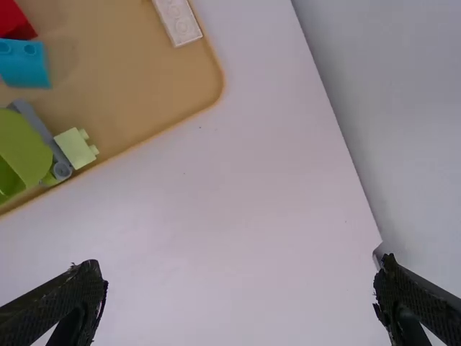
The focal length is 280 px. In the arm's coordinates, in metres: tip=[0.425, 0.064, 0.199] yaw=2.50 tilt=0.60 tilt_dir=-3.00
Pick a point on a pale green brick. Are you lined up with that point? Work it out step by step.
Pale green brick: pixel (75, 148)
Spot straight below the gripper: (145, 199)
Error right in the image ≈ -0.062 m
Error up in the image ≈ 0.053 m
Image right, in the arm's axes = (cos(yaw), sin(yaw)) = (cos(2.50), sin(2.50)) = (-0.801, 0.598)
Image up, in the arm's axes = (-sin(yaw), cos(yaw)) = (-0.598, -0.801)
Move = error right · image right + error up · image up = -0.062 · (-0.801, 0.598) + 0.053 · (-0.598, -0.801) = (0.018, -0.080) m
New position = tip + move = (0.425, 0.064) + (0.018, -0.080) = (0.443, -0.016) m
Length of the move = √(0.018² + (-0.080)²) = 0.082 m
Lined up (within 0.02 m)? 0.082 ≥ 0.02, so no
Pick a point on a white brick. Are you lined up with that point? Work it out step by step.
White brick: pixel (178, 21)
Spot straight below the gripper: (145, 199)
Error right in the image ≈ 0.032 m
Error up in the image ≈ 0.183 m
Image right, in the arm's axes = (cos(yaw), sin(yaw)) = (cos(2.50), sin(2.50)) = (-0.801, 0.598)
Image up, in the arm's axes = (-sin(yaw), cos(yaw)) = (-0.598, -0.801)
Move = error right · image right + error up · image up = 0.032 · (-0.801, 0.598) + 0.183 · (-0.598, -0.801) = (-0.135, -0.127) m
New position = tip + move = (0.425, 0.064) + (-0.135, -0.127) = (0.290, -0.063) m
Length of the move = √((-0.135)² + (-0.127)²) = 0.185 m
Lined up (within 0.02 m)? 0.185 ≥ 0.02, so no
